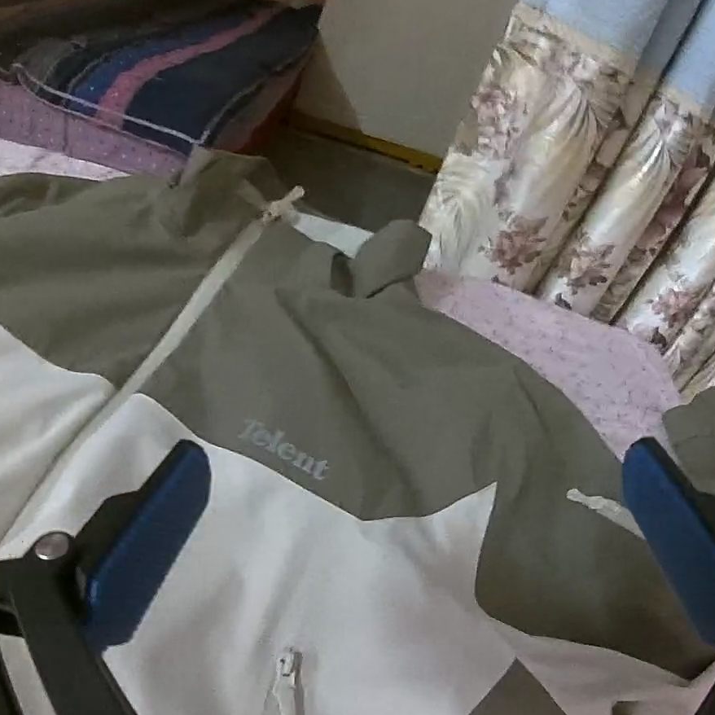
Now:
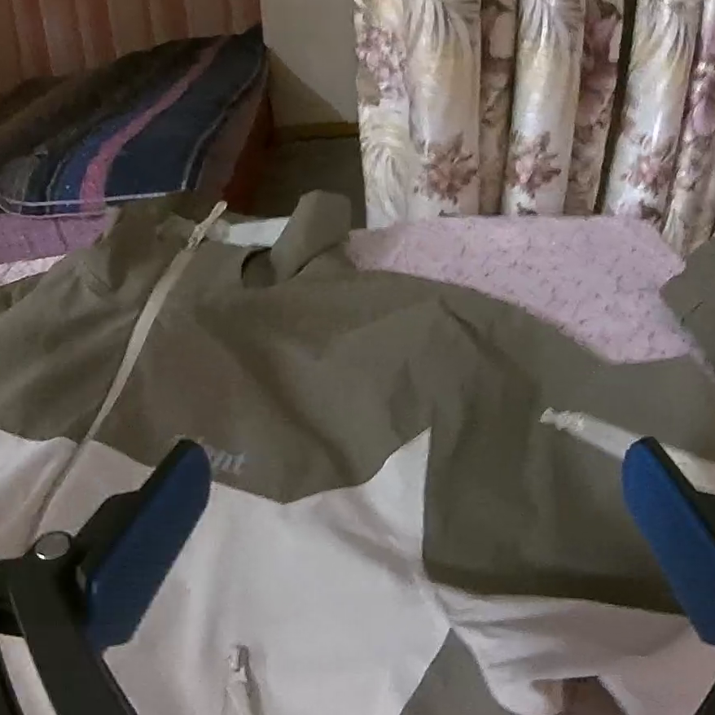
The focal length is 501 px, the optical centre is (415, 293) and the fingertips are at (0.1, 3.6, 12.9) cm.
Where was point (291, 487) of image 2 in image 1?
[369, 505]
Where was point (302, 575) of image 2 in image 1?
[370, 590]
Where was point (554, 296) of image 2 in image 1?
[579, 389]
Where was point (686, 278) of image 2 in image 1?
[692, 411]
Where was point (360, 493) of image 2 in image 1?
[426, 524]
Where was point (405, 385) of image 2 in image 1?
[484, 437]
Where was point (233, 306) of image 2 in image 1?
[312, 302]
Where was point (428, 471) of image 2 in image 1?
[491, 520]
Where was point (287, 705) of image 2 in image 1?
[334, 712]
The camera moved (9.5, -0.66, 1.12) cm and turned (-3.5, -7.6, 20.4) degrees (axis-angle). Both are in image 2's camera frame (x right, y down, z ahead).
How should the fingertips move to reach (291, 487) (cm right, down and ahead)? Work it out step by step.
Same point in image 1: (369, 505)
Lens distortion: noticeable, but triangulation still works here
With the camera's turn undone = (369, 505) rotated by (3.5, 7.6, -20.4) degrees = (505, 463)
Shift in x = 505 − 291 = 214 px
Pixels from centre = 505 − 415 = 90 px
Depth = (focal length × move right − pixels from centre × move ahead) ÷ shift = (501 × 9.5 − 90 × 1.12) ÷ 214 = (4759.5 − 100.8) ÷ 214 = 4658.7 ÷ 214 = 21.8 cm
Right of the camera ≈ -5.8 cm
Down from the camera ≈ 9.1 cm
From the fingertips = (right, down, depth) − fingertips = (-5.8, 9.1, 21.8) − (0.1, 3.6, 12.9) = (-5.9, 5.5, 8.9) cm
Is that point where the fingertips would close? no
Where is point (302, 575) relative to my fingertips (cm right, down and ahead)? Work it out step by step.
Same point in image 1: (370, 590)
Lens distortion: too large to triangulate
Estimated depth ≈ 17.9 cm
Right of the camera ≈ -4.6 cm
Down from the camera ≈ 11.6 cm
From the fingertips = (right, down, depth) − fingertips = (-4.6, 11.6, 17.9) − (0.1, 3.6, 12.9) = (-4.7, 8.0, 5.0) cm
Is that point where the fingertips would close? no
